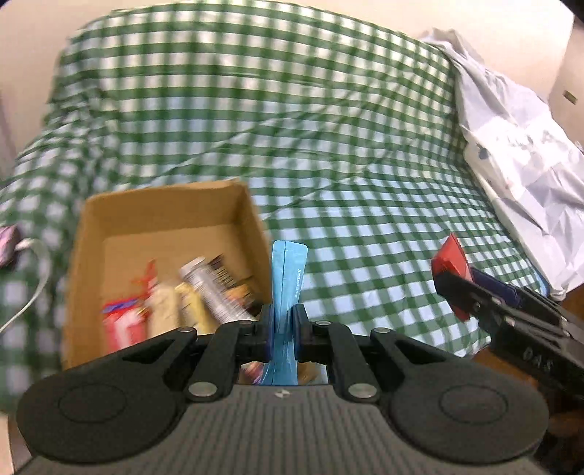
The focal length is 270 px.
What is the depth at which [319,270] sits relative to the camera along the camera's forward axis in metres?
0.504

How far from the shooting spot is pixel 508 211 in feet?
2.340

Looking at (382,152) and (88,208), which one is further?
(382,152)

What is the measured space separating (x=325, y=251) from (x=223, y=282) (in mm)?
224

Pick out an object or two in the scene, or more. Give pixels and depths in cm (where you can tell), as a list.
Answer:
- thin blue foil packet (288, 278): 15.8 cm
- green-and-white checked cloth (292, 128): 62.5 cm
- crumpled pale sheet (518, 157)
- white cable (45, 271)

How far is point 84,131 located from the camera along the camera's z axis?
455 mm

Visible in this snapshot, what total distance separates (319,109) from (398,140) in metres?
0.287

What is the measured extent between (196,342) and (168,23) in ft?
2.225

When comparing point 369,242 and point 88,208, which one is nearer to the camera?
point 88,208

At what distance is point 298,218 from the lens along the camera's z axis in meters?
0.583

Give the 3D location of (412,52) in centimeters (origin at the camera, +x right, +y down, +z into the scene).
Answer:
(39.3, -58.9, 61.0)

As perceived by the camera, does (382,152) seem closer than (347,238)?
No

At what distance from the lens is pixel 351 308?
457 mm

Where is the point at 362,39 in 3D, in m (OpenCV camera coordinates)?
(0.212, -0.558, 0.563)

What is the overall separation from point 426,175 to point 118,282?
2.980 feet

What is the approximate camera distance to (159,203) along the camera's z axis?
0.418 meters

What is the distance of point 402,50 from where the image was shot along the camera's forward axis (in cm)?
60.3

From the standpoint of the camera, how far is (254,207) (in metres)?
0.409
